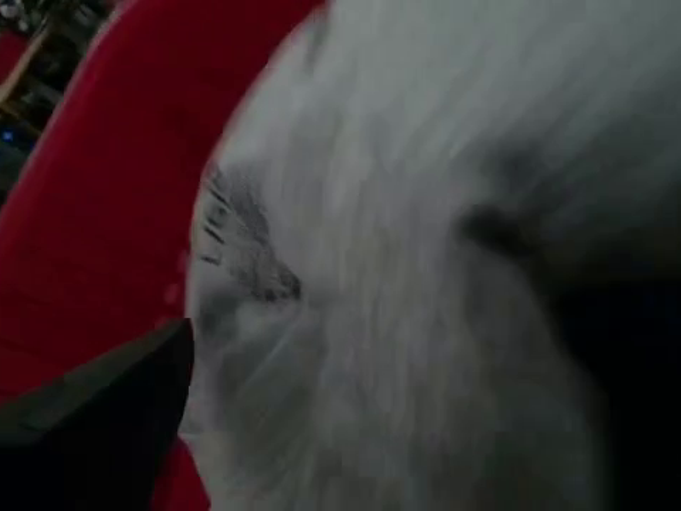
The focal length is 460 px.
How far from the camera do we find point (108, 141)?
0.37m

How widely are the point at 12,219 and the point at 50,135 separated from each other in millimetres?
74

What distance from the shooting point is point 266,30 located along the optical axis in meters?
0.34

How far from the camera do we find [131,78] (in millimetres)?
383

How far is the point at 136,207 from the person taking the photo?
0.39 meters

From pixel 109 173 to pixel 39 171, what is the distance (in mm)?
51

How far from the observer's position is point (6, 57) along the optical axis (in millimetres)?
3353

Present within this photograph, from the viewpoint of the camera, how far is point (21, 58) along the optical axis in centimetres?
333.3

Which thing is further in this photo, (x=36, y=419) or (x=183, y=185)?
(x=183, y=185)

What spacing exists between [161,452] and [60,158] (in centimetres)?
33.4

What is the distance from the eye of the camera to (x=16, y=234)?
0.32 m

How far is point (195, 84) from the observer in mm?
401

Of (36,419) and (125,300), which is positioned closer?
(36,419)

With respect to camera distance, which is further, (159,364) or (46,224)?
(46,224)

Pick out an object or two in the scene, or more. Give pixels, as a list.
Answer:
- blurred grey cloth (427, 213)

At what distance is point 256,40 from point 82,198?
0.18m

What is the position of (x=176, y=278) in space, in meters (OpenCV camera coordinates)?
(-0.147, 0.021, 0.405)

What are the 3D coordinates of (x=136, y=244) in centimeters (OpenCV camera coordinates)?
(-17.3, -0.9, 38.2)
